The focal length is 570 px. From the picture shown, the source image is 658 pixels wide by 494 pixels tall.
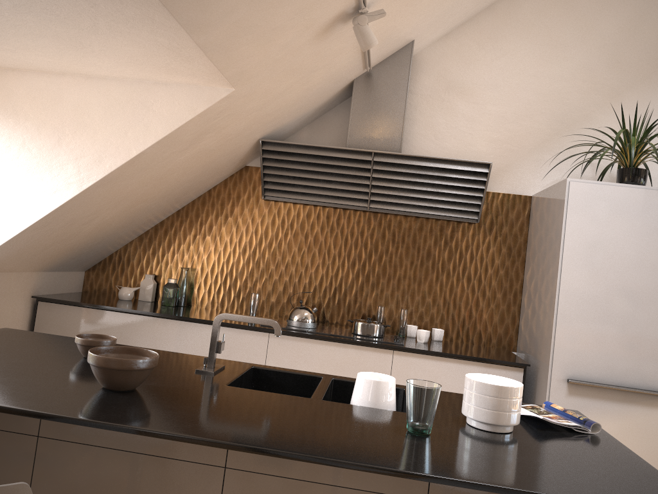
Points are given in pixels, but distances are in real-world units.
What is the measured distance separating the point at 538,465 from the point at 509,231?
8.65 ft

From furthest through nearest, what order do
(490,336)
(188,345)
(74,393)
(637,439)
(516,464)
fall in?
(490,336)
(188,345)
(637,439)
(74,393)
(516,464)

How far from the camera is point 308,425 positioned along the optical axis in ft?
5.21

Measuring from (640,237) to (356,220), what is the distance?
1788 mm

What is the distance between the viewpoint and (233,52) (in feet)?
8.43

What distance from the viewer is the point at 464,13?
3.93m

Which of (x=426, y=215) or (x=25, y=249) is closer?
(x=25, y=249)

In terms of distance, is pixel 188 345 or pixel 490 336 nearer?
pixel 188 345

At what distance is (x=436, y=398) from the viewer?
1.63 m

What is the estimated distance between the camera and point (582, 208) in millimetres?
3166

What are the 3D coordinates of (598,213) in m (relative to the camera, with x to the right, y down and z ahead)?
(1.49, -0.05, 3.15)

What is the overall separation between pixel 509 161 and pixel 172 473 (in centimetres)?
311

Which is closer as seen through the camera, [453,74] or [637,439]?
[637,439]

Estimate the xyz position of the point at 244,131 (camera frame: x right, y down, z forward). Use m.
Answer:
(-0.53, -0.57, 3.54)

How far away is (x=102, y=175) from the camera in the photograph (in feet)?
9.72

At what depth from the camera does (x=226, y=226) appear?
4.16 meters

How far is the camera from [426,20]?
11.9 feet

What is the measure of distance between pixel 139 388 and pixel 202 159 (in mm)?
2035

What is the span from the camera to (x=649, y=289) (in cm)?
310

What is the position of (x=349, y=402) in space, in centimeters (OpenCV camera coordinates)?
(8, 71, 227)

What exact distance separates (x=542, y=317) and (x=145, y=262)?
2.76 metres

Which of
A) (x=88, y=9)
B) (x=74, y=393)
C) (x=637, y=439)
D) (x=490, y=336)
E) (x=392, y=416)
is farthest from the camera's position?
(x=490, y=336)

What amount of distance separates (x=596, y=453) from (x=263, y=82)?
2287 mm
